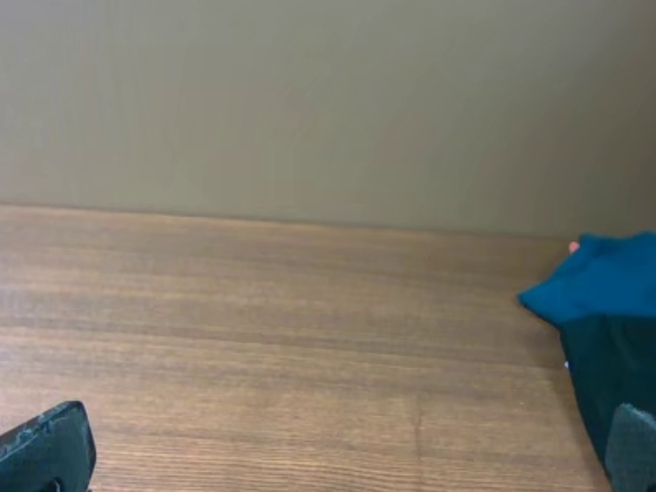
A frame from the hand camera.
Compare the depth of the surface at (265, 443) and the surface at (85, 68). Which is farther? surface at (85, 68)
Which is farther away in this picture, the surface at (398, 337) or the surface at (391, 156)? surface at (391, 156)
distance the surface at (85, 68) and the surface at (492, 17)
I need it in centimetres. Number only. 40.9
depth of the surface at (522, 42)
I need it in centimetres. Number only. 51.4
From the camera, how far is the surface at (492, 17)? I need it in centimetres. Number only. 50.4
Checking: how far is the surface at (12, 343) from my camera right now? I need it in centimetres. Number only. 41.4
